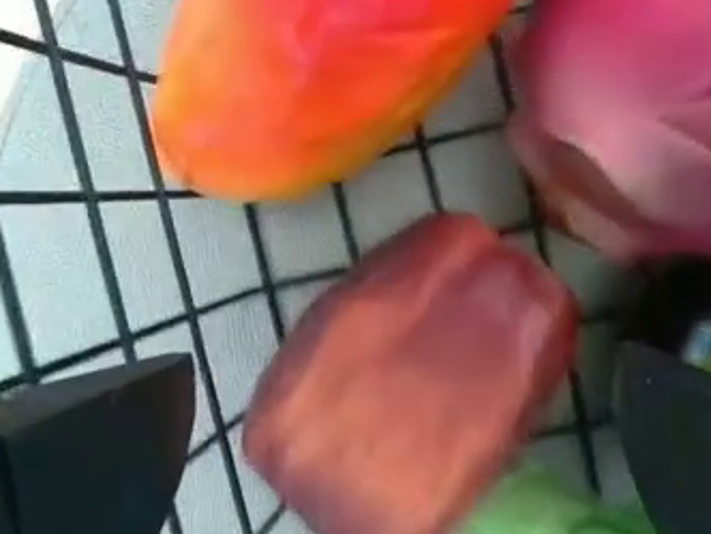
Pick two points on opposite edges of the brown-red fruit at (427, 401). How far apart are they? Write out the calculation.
Physical span ≈ 4.4 cm
Edge pixels: (309, 306), (506, 464)
Apparent span = √((506 - 309)² + (464 - 306)²) = 253 px
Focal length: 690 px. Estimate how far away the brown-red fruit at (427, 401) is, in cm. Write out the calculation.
Depth = focal length × physical span / apparent span = 690 × 4.4 / 253 = 12.0 cm
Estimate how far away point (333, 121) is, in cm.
12.5
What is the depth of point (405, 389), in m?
0.120
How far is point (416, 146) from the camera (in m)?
0.188
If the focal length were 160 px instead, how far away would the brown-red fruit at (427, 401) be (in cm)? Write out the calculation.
Depth = focal length × physical span / apparent span = 160 × 4.4 / 253 = 2.8 cm
